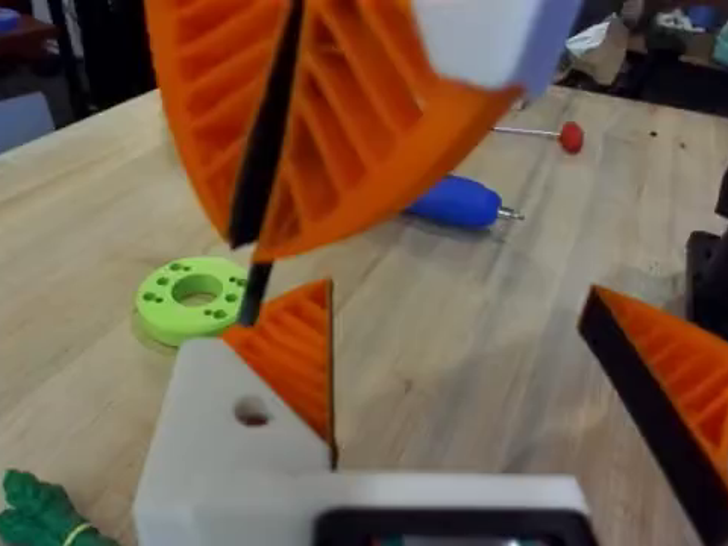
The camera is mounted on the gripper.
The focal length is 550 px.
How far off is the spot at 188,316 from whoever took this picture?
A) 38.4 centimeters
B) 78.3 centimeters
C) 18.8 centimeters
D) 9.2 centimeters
A) 38.4 centimeters

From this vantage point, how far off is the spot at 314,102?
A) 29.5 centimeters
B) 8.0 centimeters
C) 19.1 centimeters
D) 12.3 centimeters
D) 12.3 centimeters

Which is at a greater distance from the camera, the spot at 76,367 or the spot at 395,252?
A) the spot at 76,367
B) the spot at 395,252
B) the spot at 395,252

